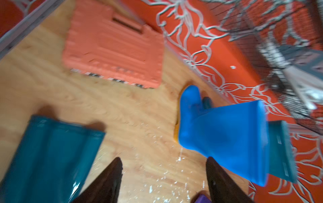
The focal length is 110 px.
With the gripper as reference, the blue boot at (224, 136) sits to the right.
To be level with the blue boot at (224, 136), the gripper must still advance 16.4 cm.
